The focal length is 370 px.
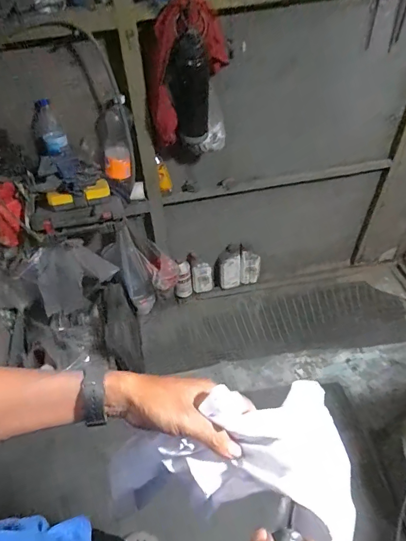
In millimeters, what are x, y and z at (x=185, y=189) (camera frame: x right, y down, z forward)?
(-68, -299, 1357)

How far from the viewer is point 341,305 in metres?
1.662

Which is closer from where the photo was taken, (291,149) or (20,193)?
(20,193)

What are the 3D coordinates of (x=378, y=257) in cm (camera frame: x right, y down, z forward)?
(80.3, -5.6, 173.6)

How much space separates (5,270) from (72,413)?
104.1cm

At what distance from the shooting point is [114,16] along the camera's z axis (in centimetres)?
98.3

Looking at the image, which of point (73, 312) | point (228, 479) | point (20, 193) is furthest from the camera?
point (73, 312)

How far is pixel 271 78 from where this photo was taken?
1.203 m

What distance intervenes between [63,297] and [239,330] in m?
0.775

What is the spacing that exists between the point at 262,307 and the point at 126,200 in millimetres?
776

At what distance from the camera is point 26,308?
4.431 feet

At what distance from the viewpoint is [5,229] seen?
1.120m

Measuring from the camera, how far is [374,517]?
45.50 inches

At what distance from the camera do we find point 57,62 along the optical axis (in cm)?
104.9

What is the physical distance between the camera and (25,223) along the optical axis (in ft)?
3.623

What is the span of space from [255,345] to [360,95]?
1029 millimetres

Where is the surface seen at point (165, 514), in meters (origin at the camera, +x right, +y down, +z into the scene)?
(-0.120, 0.768, 1.123)

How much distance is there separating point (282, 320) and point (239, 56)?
1035 millimetres

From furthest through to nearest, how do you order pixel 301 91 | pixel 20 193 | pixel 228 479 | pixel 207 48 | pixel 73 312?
pixel 73 312 > pixel 301 91 > pixel 20 193 > pixel 207 48 > pixel 228 479

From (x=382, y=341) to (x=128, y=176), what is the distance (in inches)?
47.72

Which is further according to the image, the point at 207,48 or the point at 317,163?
the point at 317,163

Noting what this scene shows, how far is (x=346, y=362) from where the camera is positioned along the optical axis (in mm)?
1500

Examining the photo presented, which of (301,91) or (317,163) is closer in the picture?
(301,91)
